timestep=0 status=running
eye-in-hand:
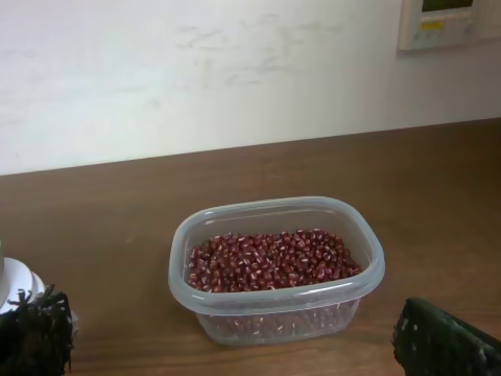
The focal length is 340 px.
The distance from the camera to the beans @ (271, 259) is 293 millimeters.
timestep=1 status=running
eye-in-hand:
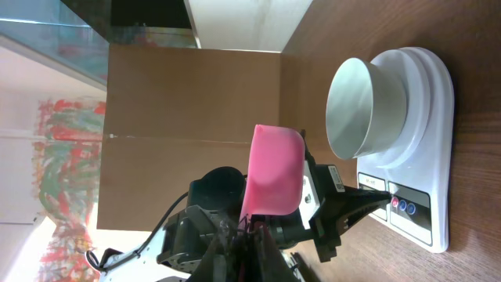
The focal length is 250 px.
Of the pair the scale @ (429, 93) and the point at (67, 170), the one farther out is the point at (67, 170).
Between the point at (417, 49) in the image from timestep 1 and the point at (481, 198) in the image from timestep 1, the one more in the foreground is the point at (481, 198) in the image from timestep 1.
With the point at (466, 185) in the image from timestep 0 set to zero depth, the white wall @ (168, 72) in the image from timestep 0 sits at 91 millimeters.
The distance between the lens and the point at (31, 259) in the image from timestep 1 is 2230 millimeters.
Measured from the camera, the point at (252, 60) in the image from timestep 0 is 550 millimeters away.
